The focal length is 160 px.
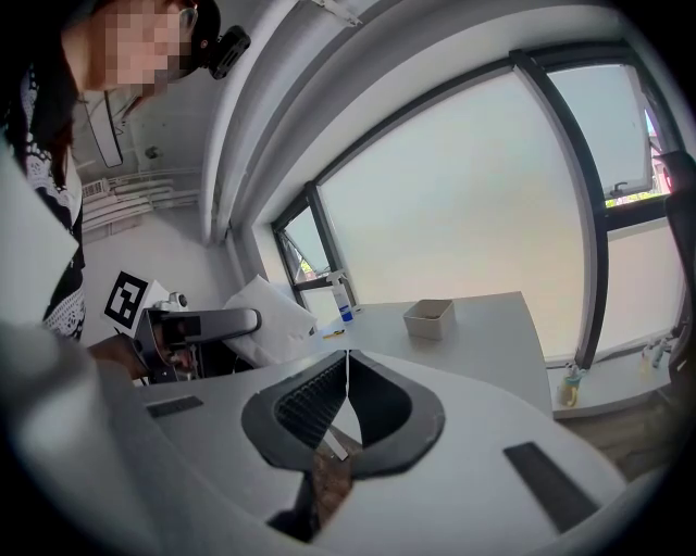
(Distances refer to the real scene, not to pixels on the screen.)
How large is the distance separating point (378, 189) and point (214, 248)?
2.592 metres

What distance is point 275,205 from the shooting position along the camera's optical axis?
4.835 feet

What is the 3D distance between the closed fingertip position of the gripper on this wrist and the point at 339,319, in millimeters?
729

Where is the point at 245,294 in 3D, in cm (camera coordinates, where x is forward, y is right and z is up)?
(17.8, -12.5, -2.5)

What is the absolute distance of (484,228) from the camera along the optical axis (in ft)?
2.282

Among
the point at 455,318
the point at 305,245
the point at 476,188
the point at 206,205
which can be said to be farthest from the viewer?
the point at 305,245

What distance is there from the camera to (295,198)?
1491 millimetres

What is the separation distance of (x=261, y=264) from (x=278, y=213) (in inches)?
25.17

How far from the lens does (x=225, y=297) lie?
2172 millimetres

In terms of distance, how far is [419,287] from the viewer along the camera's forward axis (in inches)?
41.26

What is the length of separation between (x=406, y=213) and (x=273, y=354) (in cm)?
101.9

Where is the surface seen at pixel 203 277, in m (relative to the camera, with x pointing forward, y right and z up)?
(2.000, -2.193, -0.047)

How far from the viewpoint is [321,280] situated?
163.6 centimetres

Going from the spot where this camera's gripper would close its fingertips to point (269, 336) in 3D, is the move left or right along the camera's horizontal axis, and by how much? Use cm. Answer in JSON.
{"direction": "left", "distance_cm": 8.4}

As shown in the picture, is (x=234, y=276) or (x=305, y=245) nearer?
(x=305, y=245)

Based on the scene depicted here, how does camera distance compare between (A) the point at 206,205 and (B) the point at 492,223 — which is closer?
(B) the point at 492,223

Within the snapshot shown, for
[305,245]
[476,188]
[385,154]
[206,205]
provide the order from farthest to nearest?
[305,245] → [206,205] → [385,154] → [476,188]

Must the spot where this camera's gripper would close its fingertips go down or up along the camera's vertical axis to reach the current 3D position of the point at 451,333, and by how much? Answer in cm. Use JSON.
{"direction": "down", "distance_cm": 11.5}

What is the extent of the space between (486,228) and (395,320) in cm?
67.8

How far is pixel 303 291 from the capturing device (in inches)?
78.75

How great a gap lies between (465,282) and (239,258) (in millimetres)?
2629

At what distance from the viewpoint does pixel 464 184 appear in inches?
27.15

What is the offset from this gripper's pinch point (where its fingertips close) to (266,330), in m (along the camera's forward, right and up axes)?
(0.064, -0.087, -0.011)

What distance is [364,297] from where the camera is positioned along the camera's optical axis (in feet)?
4.609

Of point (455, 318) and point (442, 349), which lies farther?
point (455, 318)

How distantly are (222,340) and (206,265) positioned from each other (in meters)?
2.798

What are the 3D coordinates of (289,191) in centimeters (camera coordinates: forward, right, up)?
(131.8, -52.9, 73.2)
